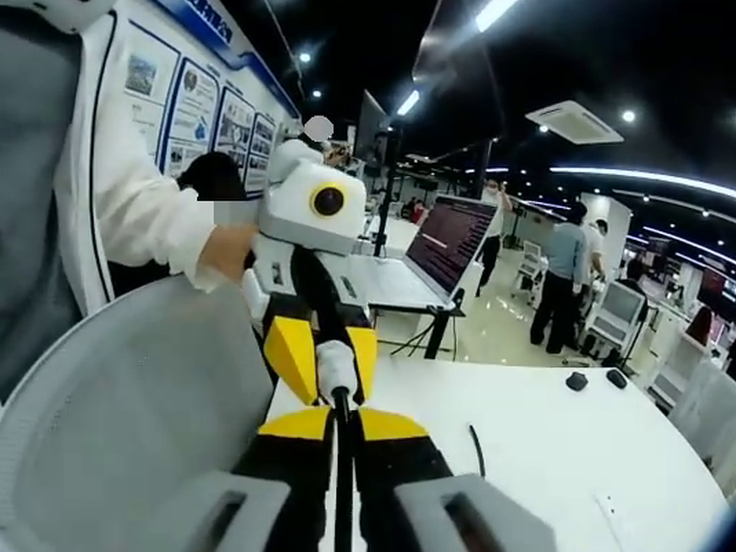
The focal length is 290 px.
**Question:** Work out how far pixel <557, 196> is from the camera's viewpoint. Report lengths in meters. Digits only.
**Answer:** 4.852

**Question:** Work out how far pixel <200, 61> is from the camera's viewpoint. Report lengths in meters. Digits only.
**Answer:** 1.469

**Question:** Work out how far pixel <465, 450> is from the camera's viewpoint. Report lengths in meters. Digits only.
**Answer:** 0.404

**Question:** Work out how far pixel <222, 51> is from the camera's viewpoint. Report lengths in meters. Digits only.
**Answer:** 1.634

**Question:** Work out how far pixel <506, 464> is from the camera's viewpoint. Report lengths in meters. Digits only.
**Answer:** 0.375

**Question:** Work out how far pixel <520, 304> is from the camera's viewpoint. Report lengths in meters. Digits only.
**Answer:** 3.964

